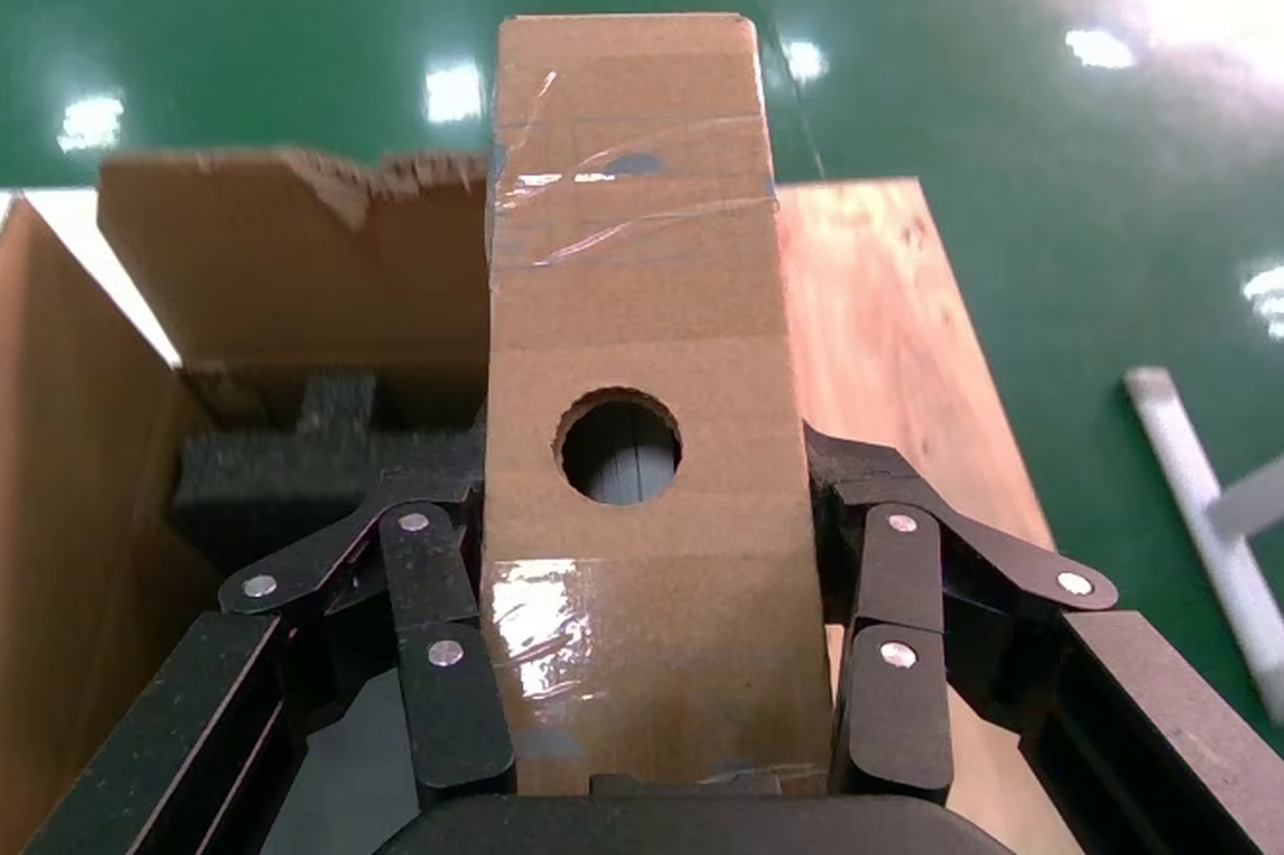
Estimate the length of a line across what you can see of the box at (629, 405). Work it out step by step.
True size ≈ 4.8 cm
Edges: (491, 407), (796, 403)
Size in pixels = sqrt((796 - 491)^2 + (407 - 403)^2) = 305 px
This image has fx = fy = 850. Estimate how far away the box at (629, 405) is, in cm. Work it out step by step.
Distance from the camera = focal length * true size / size in pixels = 850 * 4.8 / 305 = 13.4 cm
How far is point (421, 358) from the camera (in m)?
0.49
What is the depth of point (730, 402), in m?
0.13
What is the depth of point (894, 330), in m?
1.32
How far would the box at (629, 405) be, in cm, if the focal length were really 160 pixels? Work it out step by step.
Distance from the camera = focal length * true size / size in pixels = 160 * 4.8 / 305 = 2.5 cm
